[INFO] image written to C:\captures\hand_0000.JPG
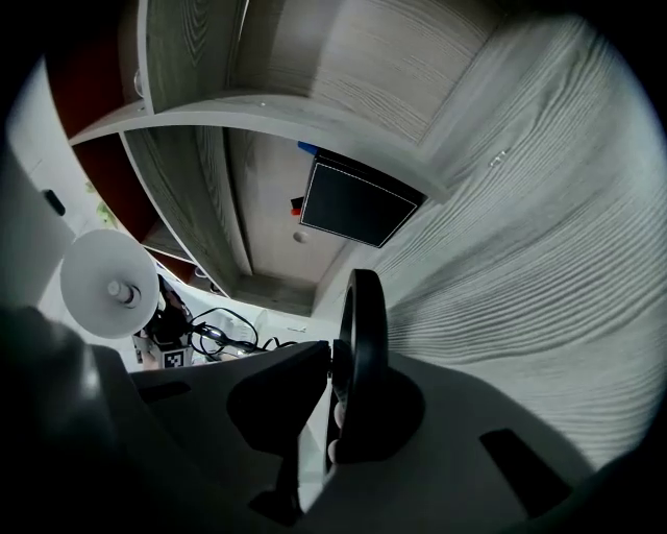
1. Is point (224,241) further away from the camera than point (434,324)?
yes
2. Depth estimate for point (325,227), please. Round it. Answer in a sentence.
That's 19 cm.
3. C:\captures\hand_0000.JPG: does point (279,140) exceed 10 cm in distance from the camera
yes
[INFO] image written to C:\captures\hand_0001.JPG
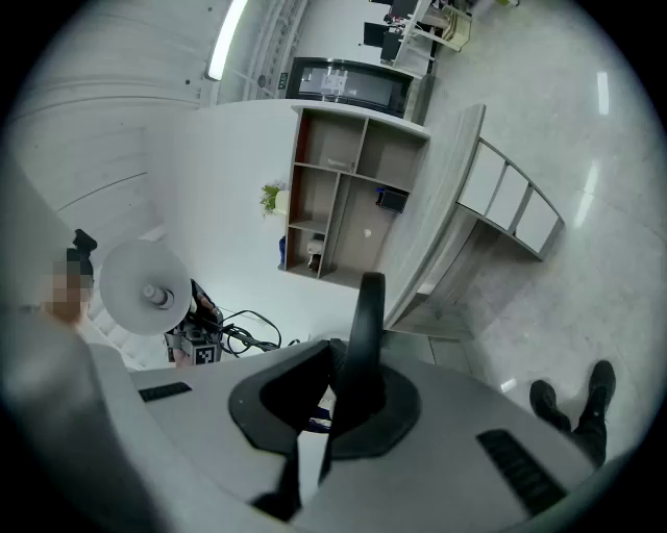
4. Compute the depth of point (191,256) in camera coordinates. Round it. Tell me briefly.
127 cm from the camera.
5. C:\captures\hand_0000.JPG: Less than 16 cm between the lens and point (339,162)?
yes
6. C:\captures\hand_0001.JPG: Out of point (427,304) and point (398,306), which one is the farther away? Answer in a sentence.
Point (427,304) is more distant.
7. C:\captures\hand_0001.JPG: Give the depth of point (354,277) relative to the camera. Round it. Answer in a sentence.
It's roughly 105 cm from the lens.
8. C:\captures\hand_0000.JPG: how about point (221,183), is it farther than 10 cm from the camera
yes
